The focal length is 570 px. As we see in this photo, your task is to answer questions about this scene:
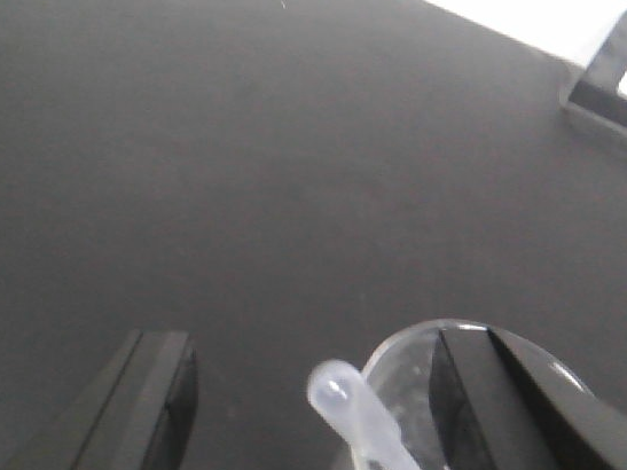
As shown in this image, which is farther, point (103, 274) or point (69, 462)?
point (103, 274)

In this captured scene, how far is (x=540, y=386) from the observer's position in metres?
0.086

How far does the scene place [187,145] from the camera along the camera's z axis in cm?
39.7

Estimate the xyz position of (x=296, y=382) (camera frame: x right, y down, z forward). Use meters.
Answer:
(-0.008, 0.071, 0.275)

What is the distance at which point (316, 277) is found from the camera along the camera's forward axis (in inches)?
13.21

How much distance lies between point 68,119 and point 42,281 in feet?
0.452

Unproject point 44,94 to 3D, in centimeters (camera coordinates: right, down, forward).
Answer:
(-18.9, -9.9, 39.9)

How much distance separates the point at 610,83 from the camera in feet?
1.671

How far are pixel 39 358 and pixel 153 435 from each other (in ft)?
0.698

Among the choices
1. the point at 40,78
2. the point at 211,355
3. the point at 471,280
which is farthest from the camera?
the point at 40,78

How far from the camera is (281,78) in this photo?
480mm

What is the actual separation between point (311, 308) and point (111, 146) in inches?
7.08

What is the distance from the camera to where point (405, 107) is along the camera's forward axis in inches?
19.42

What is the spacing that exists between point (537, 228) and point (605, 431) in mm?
368

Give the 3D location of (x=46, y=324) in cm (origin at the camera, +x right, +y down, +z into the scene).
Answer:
(-13.1, 4.4, 28.1)

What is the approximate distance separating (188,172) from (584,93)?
366 mm

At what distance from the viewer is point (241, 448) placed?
247 millimetres

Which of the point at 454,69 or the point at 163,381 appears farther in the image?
the point at 454,69

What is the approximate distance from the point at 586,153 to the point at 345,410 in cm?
44.9

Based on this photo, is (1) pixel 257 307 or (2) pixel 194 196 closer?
(1) pixel 257 307

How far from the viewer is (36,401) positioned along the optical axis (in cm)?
24.8

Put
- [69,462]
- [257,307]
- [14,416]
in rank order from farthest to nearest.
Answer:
[257,307], [14,416], [69,462]

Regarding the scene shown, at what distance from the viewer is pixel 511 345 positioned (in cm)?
10.0
